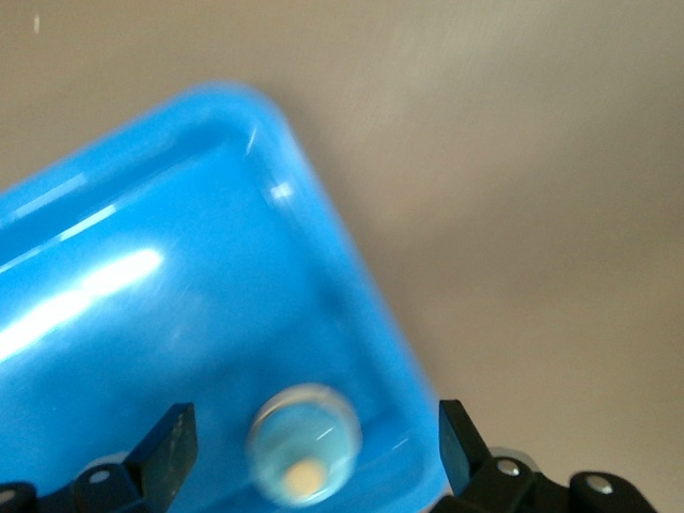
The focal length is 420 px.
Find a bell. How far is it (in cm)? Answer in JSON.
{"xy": [305, 444], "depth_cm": 22.7}
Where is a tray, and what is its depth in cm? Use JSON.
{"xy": [353, 279], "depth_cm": 21.5}
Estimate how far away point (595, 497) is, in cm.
9.1
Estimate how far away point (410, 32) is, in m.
0.23
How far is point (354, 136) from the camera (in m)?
0.24
